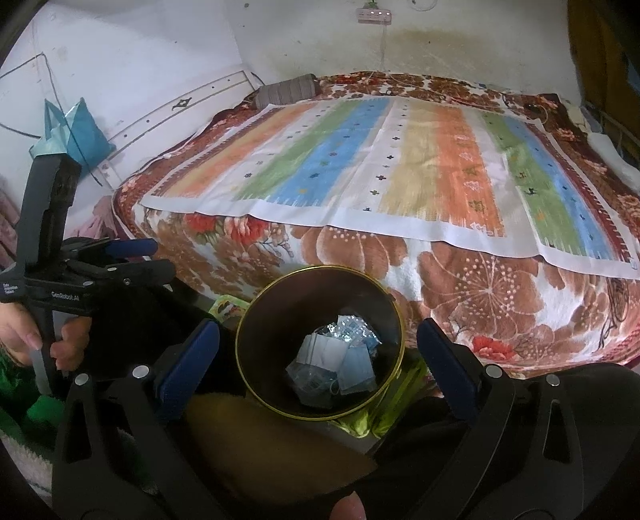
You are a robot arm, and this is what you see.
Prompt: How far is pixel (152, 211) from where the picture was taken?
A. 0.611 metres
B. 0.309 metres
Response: A. 0.611 metres

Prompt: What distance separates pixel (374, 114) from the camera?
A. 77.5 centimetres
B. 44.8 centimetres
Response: A. 77.5 centimetres

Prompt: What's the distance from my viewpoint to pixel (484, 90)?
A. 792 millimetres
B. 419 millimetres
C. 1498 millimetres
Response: A. 792 millimetres

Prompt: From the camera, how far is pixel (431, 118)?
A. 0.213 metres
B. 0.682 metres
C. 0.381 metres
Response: B. 0.682 metres

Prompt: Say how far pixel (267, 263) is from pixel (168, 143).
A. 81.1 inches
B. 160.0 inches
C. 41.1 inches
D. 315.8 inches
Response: C. 41.1 inches

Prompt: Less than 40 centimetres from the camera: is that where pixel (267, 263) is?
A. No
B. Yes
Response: A. No

